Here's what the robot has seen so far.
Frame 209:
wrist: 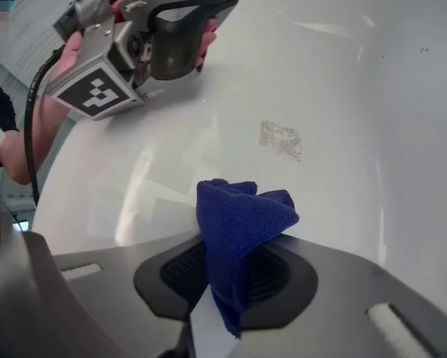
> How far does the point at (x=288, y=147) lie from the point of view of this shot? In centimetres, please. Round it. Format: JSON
{"value_cm": 15}
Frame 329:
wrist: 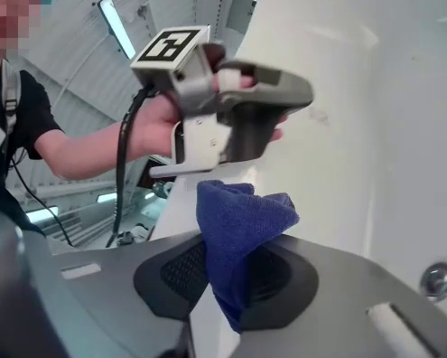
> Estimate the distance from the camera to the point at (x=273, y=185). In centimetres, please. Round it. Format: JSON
{"value_cm": 24}
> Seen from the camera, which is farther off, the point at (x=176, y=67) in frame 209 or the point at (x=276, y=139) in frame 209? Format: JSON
{"value": "point at (x=276, y=139) in frame 209"}
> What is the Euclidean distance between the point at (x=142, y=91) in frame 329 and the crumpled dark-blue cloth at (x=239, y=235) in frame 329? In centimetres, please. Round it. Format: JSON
{"value_cm": 17}
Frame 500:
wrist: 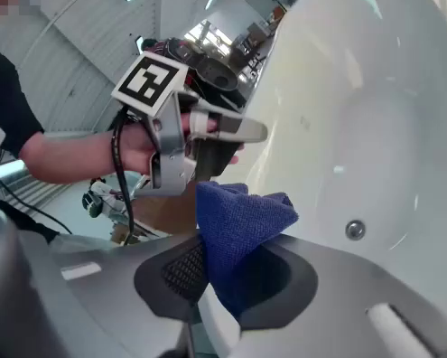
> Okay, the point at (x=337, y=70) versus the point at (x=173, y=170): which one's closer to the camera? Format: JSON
{"value": "point at (x=173, y=170)"}
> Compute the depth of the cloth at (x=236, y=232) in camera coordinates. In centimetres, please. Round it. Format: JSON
{"value_cm": 8}
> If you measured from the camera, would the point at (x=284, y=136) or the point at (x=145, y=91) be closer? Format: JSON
{"value": "point at (x=145, y=91)"}
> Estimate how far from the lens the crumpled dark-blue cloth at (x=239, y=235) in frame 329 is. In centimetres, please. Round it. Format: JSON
{"value_cm": 8}
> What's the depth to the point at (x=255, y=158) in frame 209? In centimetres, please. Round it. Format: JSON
{"value_cm": 15}
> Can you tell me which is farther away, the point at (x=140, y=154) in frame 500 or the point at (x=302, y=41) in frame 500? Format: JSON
{"value": "point at (x=302, y=41) in frame 500"}
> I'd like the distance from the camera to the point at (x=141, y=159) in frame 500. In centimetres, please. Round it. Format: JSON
{"value_cm": 16}
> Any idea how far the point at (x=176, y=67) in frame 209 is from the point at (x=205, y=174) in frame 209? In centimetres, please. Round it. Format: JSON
{"value_cm": 10}
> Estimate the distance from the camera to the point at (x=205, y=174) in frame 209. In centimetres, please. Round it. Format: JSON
{"value_cm": 14}
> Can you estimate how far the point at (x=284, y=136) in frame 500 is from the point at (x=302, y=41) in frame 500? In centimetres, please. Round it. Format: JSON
{"value_cm": 49}
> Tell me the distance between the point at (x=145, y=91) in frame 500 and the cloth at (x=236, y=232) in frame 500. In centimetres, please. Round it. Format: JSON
{"value_cm": 15}
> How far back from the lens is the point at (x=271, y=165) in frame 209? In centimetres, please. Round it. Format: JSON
{"value_cm": 15}
